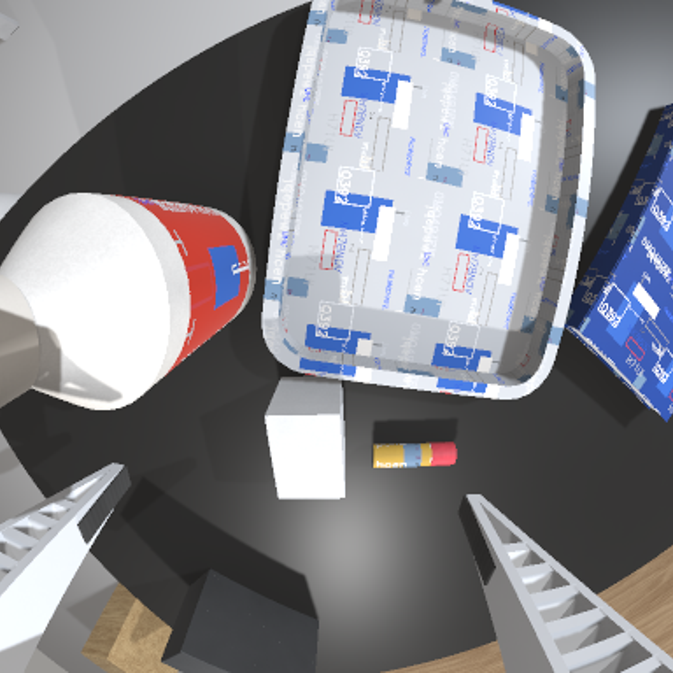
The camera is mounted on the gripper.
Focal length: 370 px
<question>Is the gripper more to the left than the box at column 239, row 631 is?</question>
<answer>No.</answer>
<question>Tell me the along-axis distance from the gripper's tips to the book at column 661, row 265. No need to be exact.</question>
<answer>9 cm.</answer>
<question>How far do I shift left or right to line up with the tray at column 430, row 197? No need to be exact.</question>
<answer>Right 6 cm.</answer>
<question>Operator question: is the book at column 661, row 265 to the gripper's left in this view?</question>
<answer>No.</answer>
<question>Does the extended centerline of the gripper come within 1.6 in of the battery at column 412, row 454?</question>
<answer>No.</answer>
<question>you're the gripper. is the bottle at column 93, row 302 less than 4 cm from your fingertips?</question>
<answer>No.</answer>
